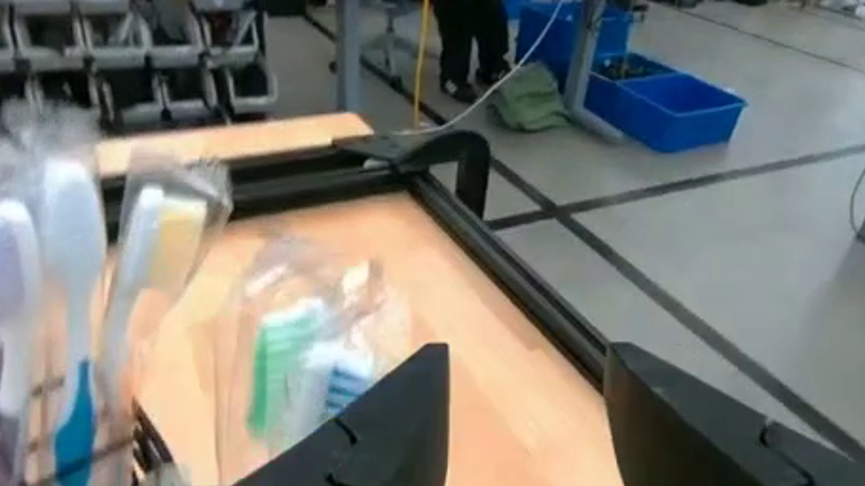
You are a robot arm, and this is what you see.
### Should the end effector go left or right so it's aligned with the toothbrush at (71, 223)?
Left

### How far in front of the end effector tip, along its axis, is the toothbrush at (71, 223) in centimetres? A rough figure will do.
4cm

